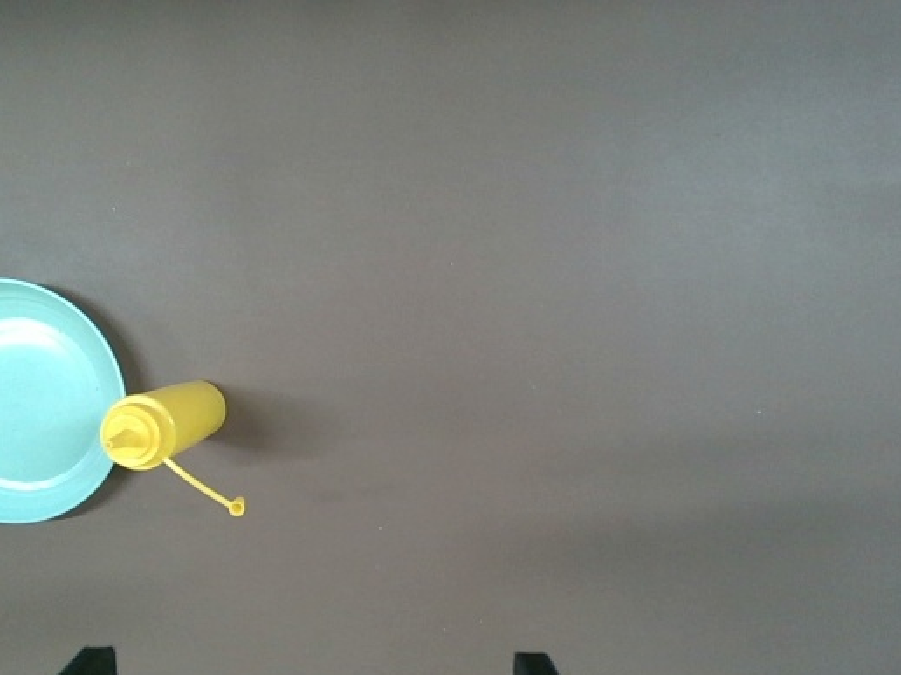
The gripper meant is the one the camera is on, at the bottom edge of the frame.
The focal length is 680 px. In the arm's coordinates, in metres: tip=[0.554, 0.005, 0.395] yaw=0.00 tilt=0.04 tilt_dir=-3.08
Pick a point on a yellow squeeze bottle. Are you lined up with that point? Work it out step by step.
Yellow squeeze bottle: pixel (154, 426)
Going straight down, the gripper lands at: (369, 437)
Offset right in the image ≈ -0.125 m
Offset up in the image ≈ 0.028 m
Image right, in the arm's axes = (cos(yaw), sin(yaw)) = (cos(0.00), sin(0.00)) = (1.000, 0.000)
Image up, in the arm's axes = (-sin(yaw), cos(yaw)) = (0.000, 1.000)
Move = offset right × image right + offset up × image up = -0.125 × (1.000, 0.000) + 0.028 × (0.000, 1.000) = (-0.125, 0.028) m
New position = tip + move = (0.554, 0.005) + (-0.125, 0.028) = (0.429, 0.033) m
Distance to move = √((-0.125)² + 0.028²) = 0.128 m
Lined up (within 0.02 m)? 0.128 ≥ 0.02, so no
